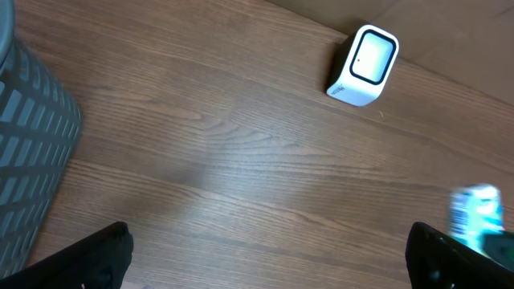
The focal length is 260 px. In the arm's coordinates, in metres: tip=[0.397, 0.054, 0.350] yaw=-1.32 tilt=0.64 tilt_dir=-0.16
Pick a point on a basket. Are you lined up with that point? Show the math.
Basket: pixel (28, 169)
Spot straight below the gripper: (197, 189)
Offset right in the picture ≈ -0.175 m
Offset up in the picture ≈ 0.026 m
Picture right, in the arm's axes = (cos(yaw), sin(yaw)) = (cos(-1.32), sin(-1.32)) = (0.248, -0.969)
Picture up, in the arm's axes = (-sin(yaw), cos(yaw)) = (0.969, 0.248)
Move = offset right × picture right + offset up × picture up = -0.175 × (0.248, -0.969) + 0.026 × (0.969, 0.248) = (-0.018, 0.176) m
Target = tip + move = (0.397, 0.054) + (-0.018, 0.176) = (0.379, 0.230) m
Distance to move = √((-0.018)² + 0.176²) = 0.177 m
Lined up (within 0.02 m)? 0.177 ≥ 0.02, so no
